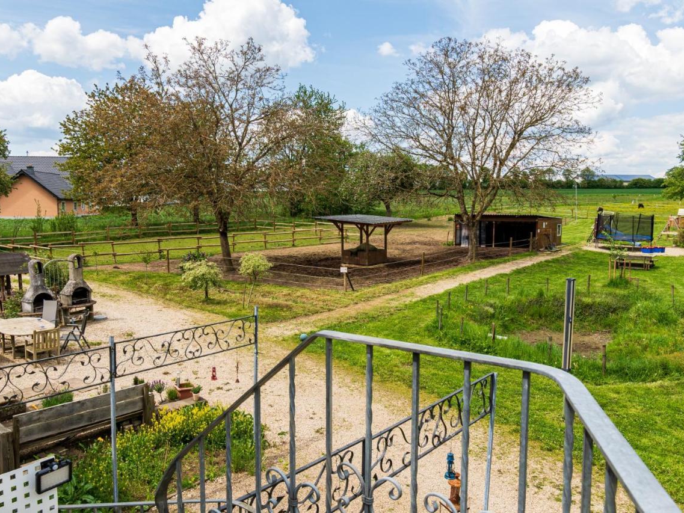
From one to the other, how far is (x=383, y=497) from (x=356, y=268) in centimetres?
1713

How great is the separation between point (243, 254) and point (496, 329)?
17.0 meters

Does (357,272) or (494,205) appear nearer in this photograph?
(357,272)

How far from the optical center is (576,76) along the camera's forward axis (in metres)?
23.1

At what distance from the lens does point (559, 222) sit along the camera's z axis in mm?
30425

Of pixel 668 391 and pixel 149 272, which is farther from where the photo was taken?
pixel 149 272

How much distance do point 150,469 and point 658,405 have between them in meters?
8.10

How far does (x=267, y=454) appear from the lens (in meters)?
7.56

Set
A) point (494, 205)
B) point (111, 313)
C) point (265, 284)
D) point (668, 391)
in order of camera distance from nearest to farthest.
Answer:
point (668, 391) < point (111, 313) < point (265, 284) < point (494, 205)

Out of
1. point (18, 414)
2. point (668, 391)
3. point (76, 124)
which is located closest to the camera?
point (18, 414)

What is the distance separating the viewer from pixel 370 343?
6.70ft

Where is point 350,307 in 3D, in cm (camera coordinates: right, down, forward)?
(25, 150, 1590)

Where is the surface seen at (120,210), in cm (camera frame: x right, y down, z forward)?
(-1519, -313, 3708)

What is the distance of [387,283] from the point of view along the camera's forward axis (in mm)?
19708

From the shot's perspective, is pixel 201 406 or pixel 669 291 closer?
pixel 201 406

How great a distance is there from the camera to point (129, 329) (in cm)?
1383

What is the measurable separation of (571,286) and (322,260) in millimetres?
18783

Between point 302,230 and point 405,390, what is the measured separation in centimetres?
2449

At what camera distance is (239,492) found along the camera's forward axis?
6676 millimetres

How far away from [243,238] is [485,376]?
31.7 meters

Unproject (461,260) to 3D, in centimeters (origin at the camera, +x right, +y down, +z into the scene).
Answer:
(567, 17, 2583)

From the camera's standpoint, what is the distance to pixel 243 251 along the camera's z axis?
2986cm

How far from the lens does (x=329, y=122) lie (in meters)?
23.4
